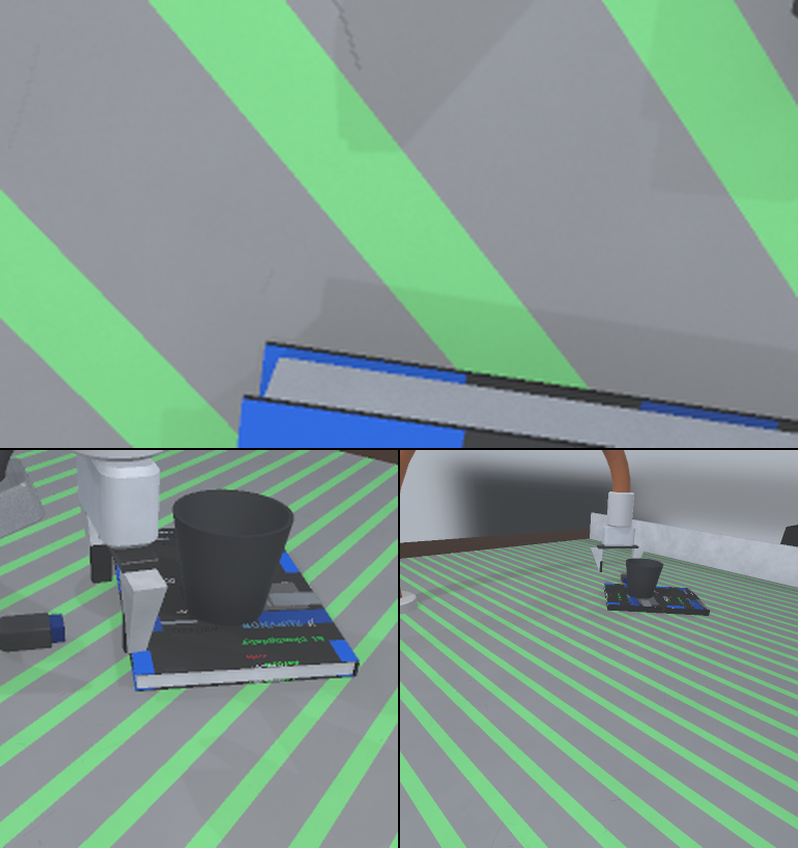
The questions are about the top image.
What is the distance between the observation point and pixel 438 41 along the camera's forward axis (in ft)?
0.376

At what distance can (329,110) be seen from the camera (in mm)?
119

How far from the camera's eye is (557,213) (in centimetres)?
12.1

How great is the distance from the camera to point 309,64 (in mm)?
117

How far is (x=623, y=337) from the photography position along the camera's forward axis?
0.127m

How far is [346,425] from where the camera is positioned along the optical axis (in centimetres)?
11.9

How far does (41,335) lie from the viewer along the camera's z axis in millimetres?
133
